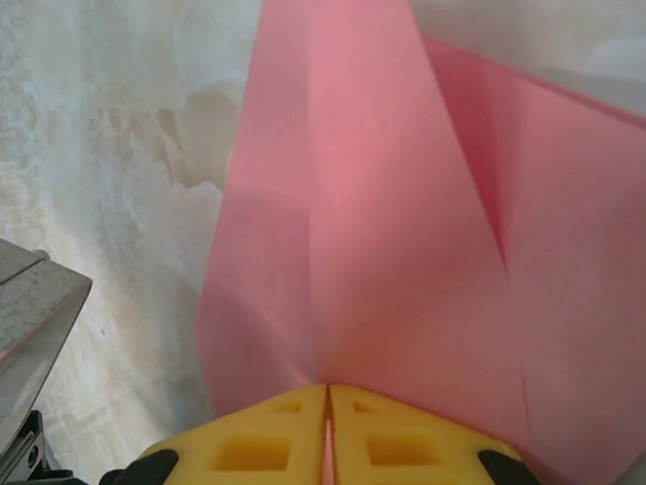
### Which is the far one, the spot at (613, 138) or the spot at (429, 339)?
spot at (429, 339)

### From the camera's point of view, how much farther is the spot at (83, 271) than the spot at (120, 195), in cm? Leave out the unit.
4.6

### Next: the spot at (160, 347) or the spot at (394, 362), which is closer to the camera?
spot at (394, 362)

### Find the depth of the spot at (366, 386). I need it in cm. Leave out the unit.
9.1

